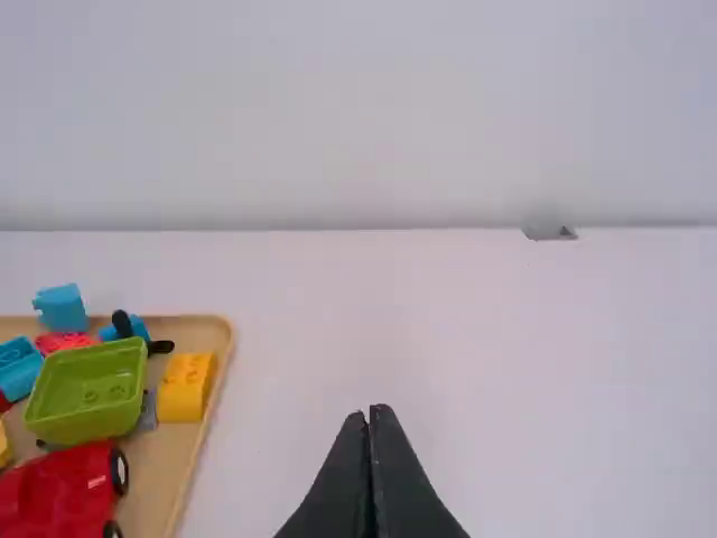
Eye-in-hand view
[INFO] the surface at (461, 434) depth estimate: 0.31 meters
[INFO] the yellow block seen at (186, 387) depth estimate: 0.31 meters
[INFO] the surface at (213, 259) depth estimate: 0.50 meters
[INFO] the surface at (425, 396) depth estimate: 0.34 meters
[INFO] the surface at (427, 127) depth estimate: 0.53 meters
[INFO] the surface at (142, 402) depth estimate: 0.31 meters
